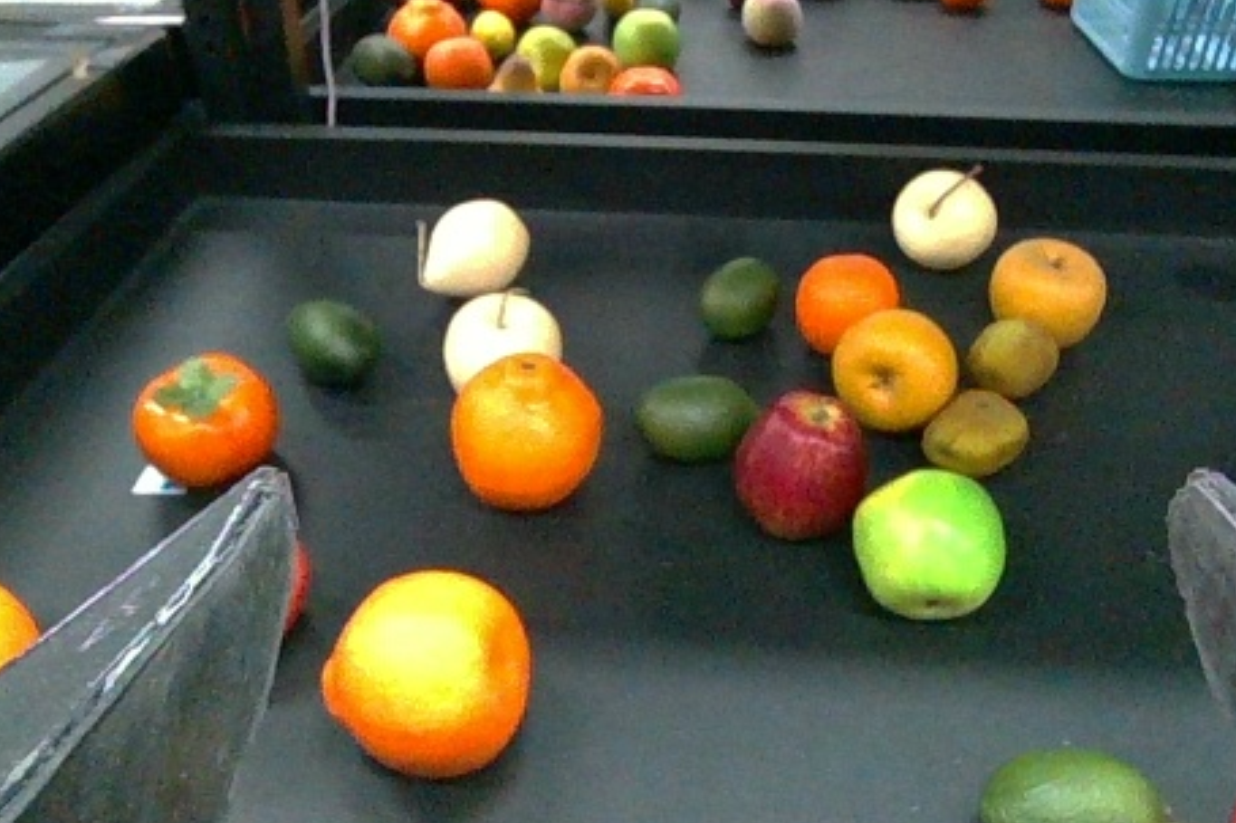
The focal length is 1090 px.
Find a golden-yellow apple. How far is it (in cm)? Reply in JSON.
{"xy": [892, 370], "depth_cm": 73.8}
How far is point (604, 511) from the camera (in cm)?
69.6
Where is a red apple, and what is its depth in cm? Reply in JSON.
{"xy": [802, 465], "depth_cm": 64.4}
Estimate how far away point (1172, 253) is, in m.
0.983
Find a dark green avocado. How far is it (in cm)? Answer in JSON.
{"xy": [332, 340], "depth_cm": 78.0}
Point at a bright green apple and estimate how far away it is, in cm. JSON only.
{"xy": [933, 544], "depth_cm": 58.6}
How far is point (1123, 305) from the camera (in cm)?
90.6
